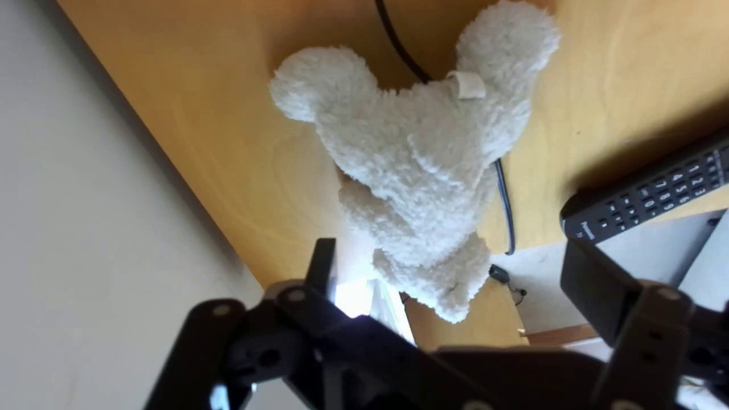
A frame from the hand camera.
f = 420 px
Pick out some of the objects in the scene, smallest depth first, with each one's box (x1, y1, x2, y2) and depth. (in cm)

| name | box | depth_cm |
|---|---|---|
| white plush toy | [270, 0, 560, 323] | 18.3 |
| black cable | [375, 0, 515, 255] | 23.6 |
| black remote control | [560, 128, 729, 243] | 27.7 |

